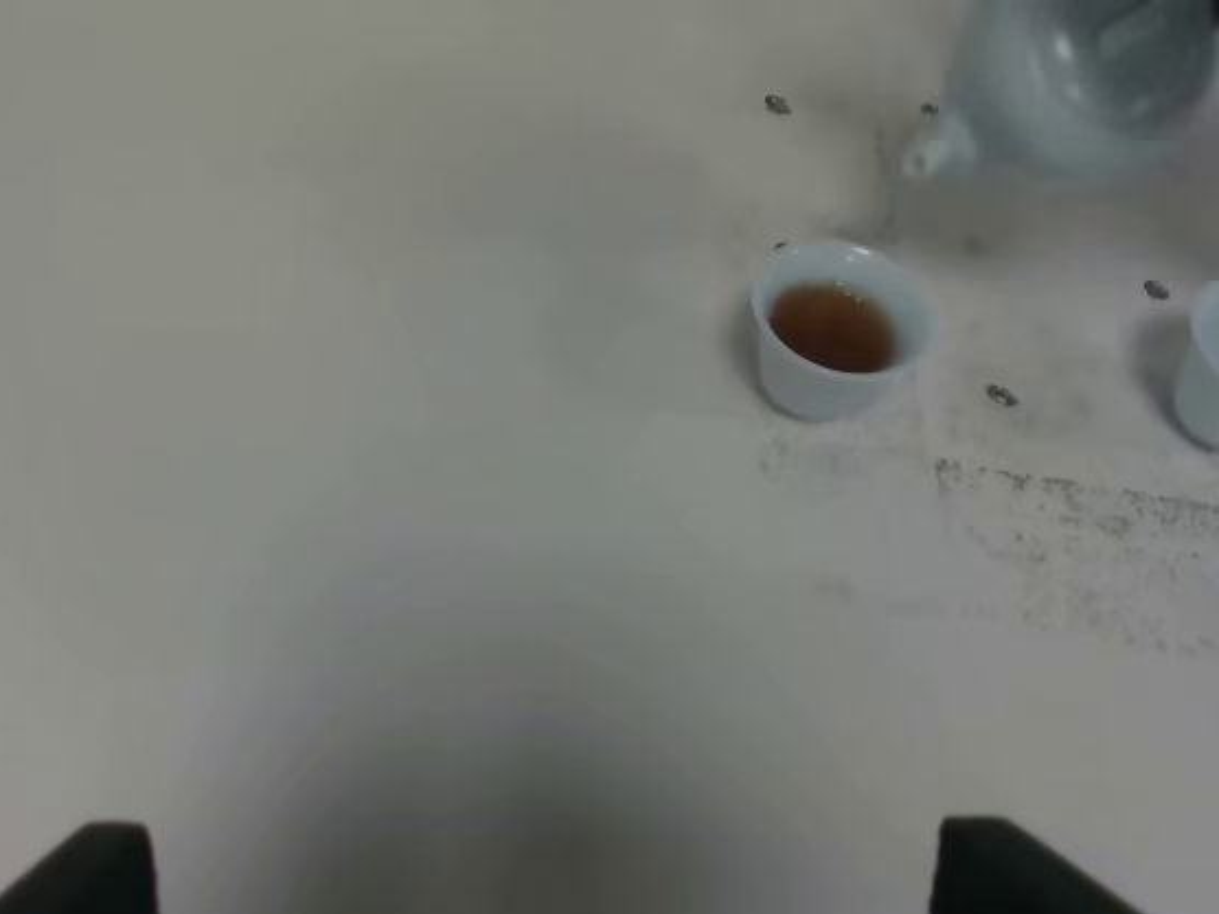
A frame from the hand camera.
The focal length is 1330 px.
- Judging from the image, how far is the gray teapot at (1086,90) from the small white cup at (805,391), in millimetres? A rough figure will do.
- I get 120 mm.
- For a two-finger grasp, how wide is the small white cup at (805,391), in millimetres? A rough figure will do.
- 60 mm, roughly.
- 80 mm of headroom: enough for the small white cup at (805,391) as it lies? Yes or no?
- yes
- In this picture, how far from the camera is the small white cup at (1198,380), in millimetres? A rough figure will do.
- I'd say 459 mm.
